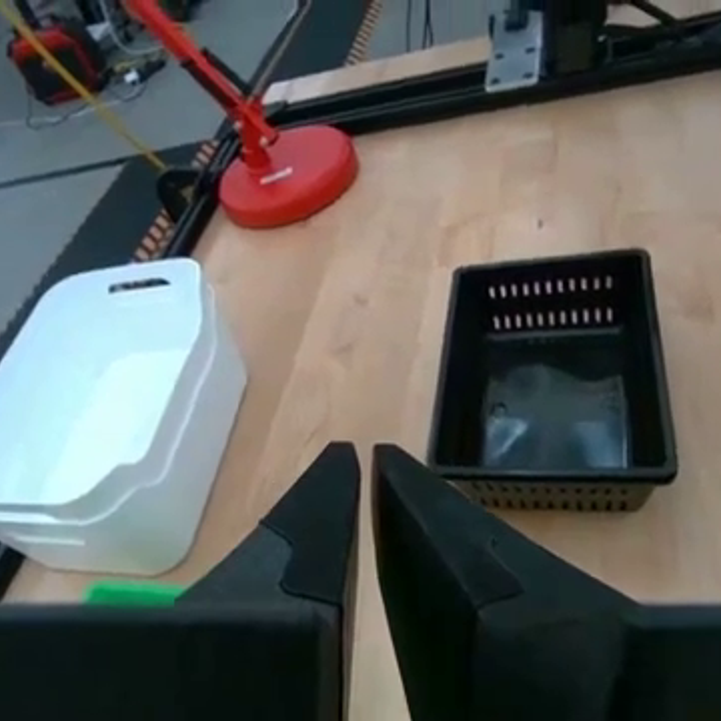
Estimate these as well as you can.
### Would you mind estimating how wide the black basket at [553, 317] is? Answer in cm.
11.2

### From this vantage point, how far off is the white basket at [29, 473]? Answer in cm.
45.0

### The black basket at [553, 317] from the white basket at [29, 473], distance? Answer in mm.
369

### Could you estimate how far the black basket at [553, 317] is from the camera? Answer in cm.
41.8

